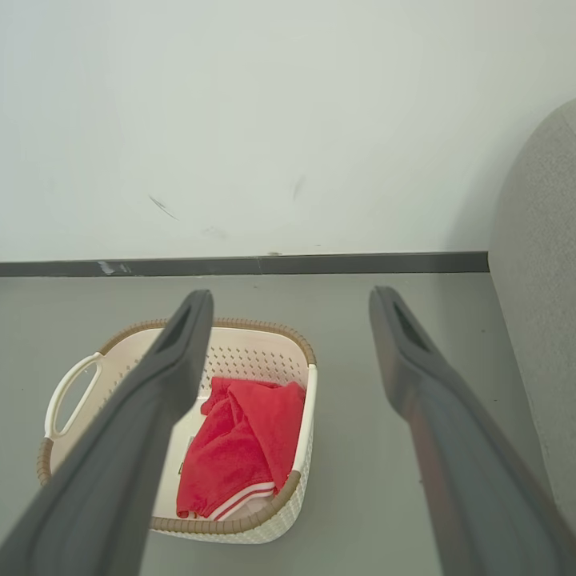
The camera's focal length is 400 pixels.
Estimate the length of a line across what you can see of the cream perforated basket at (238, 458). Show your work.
Real size ≈ 22.7 cm
Edges: (219, 542), (269, 324)
Size in the image = √((269 − 219)² + (542 − 324)²) = 224 px
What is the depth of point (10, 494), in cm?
55.2
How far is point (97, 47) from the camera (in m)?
0.523
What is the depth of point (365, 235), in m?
0.664
